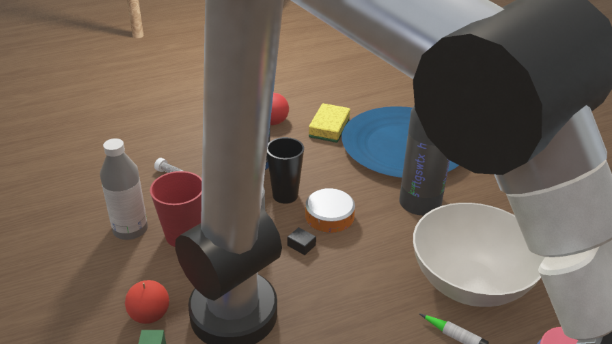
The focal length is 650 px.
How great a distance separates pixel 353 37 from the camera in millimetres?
501

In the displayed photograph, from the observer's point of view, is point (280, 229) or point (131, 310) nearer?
point (131, 310)

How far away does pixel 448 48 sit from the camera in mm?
415

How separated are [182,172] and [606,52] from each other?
752 mm

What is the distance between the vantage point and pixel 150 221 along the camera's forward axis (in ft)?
3.679

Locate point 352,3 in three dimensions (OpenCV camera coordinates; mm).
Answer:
(34, -123, 478)

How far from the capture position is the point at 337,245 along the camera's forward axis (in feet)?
3.548

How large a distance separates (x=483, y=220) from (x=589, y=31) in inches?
26.21

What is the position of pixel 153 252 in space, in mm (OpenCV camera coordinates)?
(-249, 131, 1062)

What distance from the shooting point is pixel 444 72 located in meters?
0.426

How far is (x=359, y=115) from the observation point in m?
1.369

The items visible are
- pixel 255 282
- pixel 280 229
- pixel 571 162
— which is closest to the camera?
pixel 571 162

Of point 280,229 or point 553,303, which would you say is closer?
point 553,303

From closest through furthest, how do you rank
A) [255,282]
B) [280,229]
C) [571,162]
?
[571,162]
[255,282]
[280,229]

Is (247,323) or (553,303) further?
(247,323)

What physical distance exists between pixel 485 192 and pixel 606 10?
0.989 meters

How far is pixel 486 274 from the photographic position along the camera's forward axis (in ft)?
3.377

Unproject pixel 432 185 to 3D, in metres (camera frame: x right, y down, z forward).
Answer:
(0.215, 0.024, 1.105)

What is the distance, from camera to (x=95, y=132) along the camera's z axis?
1.334 metres

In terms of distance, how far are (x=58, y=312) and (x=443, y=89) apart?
74.5cm

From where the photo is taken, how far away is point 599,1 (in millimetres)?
1920

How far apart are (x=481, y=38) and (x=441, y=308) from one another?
25.83 inches

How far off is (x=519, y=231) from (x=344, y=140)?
40.2 cm
